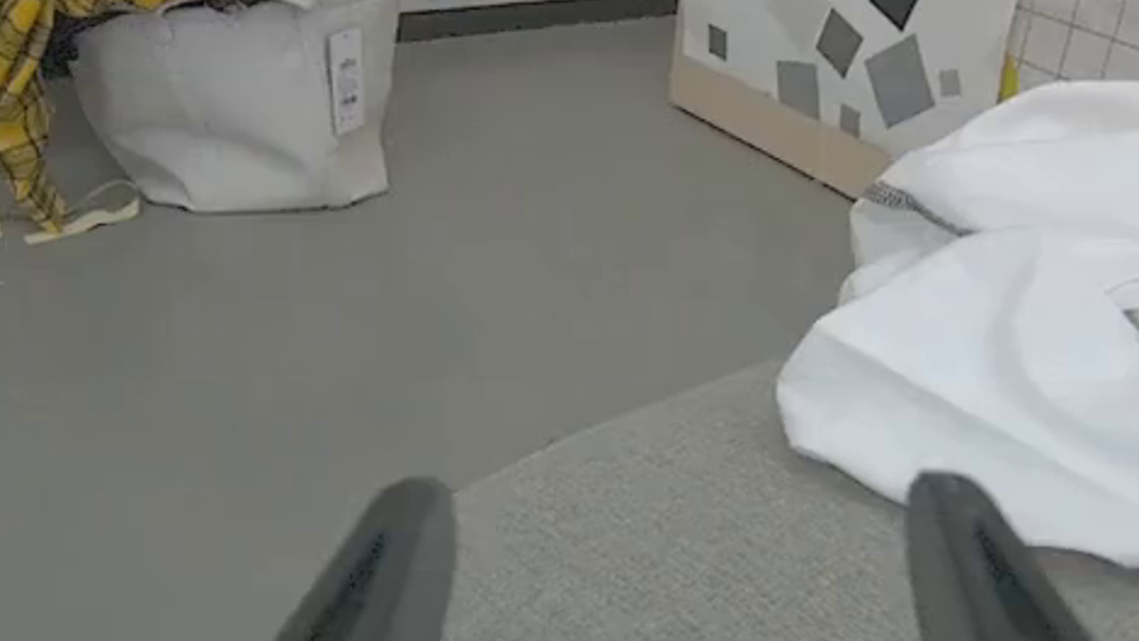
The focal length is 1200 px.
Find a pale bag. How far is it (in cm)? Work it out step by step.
Pixel: (224, 93)
Edges: (233, 11), (258, 209)
Apparent size = √((258 − 233)² + (209 − 11)²) = 200 px
Actual size ≈ 22.1 cm
Depth = focal length × actual size ÷ apparent size = 1200 × 22.1 ÷ 200 = 132.6 cm
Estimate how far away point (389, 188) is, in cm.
147.2
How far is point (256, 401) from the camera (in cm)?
106.9
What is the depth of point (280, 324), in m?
1.183
